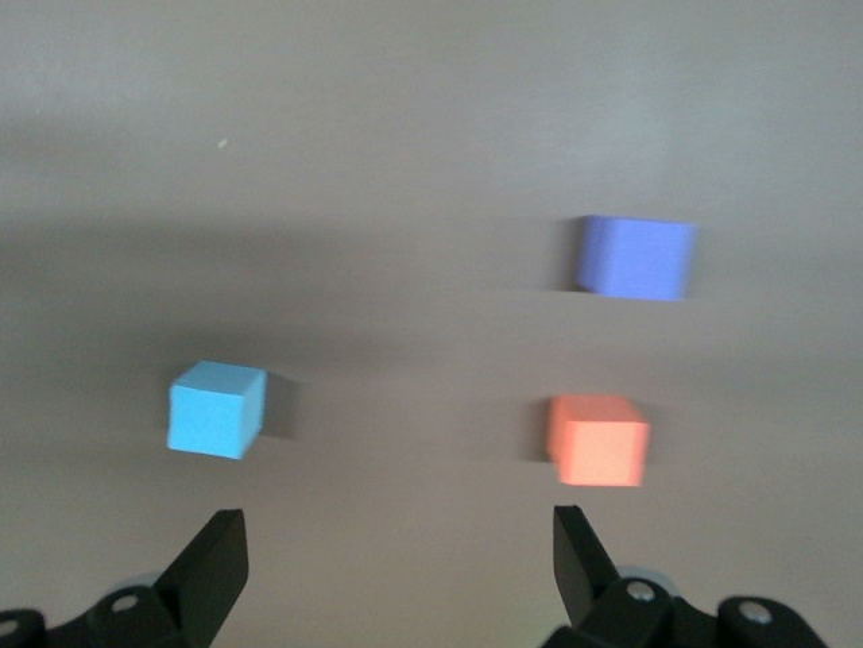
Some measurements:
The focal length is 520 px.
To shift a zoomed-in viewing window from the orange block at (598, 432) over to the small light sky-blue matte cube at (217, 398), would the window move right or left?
Left
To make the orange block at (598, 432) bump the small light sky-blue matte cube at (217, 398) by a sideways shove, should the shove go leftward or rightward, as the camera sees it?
Leftward
